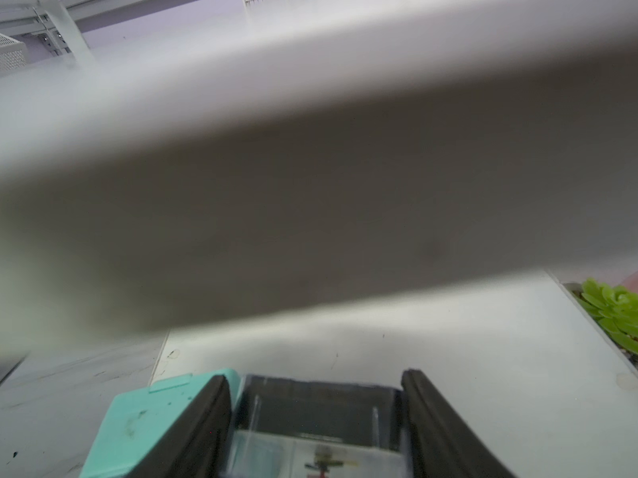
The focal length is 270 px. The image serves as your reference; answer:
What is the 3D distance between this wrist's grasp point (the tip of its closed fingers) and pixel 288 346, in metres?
0.10

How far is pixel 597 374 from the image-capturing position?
5.80 inches

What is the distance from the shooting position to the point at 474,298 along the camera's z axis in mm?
190

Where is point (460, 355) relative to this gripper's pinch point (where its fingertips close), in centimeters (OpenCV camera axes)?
(8.7, 1.7, 7.0)

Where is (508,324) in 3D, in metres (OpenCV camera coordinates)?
(0.120, 0.050, 0.174)

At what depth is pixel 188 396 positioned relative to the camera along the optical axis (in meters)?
0.12

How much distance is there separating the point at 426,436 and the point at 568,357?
0.476ft

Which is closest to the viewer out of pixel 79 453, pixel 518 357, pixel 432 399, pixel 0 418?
pixel 432 399

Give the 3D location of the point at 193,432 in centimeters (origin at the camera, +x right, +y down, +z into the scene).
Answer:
(-3.1, 4.4, 6.6)

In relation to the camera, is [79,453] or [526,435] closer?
[526,435]

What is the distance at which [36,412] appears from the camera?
36.6 centimetres

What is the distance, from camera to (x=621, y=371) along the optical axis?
5.75 inches

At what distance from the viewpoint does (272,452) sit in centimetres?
8.2

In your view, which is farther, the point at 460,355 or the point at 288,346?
the point at 288,346

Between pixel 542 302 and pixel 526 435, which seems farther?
pixel 542 302

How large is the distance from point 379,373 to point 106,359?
1.455 ft

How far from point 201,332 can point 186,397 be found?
0.10 meters

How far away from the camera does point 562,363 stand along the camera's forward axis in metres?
0.15

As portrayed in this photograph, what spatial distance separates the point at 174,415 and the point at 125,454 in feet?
0.06

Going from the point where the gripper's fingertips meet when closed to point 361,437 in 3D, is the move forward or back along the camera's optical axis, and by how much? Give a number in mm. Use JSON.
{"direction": "back", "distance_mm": 18}

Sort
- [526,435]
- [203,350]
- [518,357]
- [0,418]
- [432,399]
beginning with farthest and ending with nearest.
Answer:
[0,418] > [203,350] > [518,357] > [526,435] > [432,399]

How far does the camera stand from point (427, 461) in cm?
6.4

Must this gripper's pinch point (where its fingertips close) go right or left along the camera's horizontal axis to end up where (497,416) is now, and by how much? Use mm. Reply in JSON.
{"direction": "right", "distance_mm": 94}

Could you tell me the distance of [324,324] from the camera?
197 millimetres

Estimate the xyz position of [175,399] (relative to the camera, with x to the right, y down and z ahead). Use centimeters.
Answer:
(-6.2, 6.5, 11.6)

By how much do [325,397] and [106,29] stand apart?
2.272ft

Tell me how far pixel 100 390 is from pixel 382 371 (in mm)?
419
